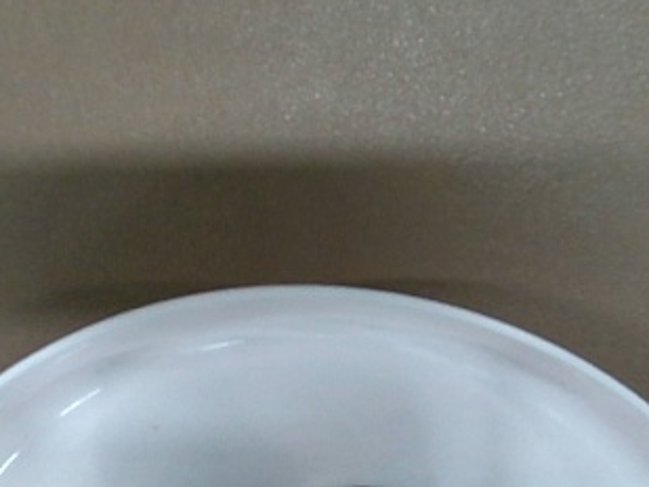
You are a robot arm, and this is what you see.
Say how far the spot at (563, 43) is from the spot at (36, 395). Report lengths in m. 0.114m
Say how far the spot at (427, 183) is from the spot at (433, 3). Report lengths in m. 0.032m
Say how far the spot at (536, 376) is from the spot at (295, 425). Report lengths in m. 0.044m
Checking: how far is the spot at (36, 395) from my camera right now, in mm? 145mm
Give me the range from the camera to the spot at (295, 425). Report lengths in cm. 14.9cm
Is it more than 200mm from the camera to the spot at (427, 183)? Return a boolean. false
